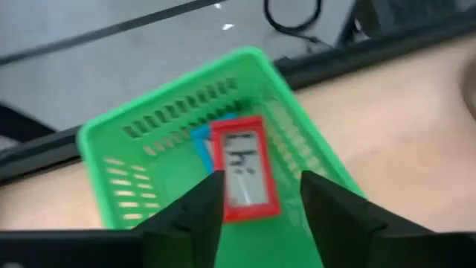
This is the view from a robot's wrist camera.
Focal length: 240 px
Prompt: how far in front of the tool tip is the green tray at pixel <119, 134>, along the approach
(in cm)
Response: Looks like 4.1 cm.

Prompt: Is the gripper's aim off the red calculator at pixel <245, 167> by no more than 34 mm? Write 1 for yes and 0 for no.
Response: 1

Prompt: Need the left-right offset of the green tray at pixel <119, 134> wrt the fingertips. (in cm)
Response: 8.4 cm to the left to line up with the green tray at pixel <119, 134>.

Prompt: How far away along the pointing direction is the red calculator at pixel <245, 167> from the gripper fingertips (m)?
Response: 0.035 m ahead.

